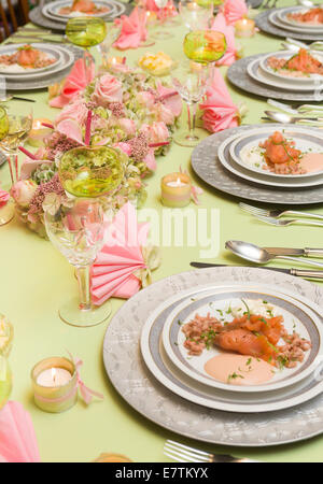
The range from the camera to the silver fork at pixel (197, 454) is 1.0 m.
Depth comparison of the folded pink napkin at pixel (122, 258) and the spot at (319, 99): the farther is the spot at (319, 99).
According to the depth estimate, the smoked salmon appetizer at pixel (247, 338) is 1.1 m from the camera.
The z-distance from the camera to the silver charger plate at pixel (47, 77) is 2.0 m.
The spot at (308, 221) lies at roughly 1.4 m from the camera.
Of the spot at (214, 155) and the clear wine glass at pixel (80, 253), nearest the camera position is the clear wine glass at pixel (80, 253).
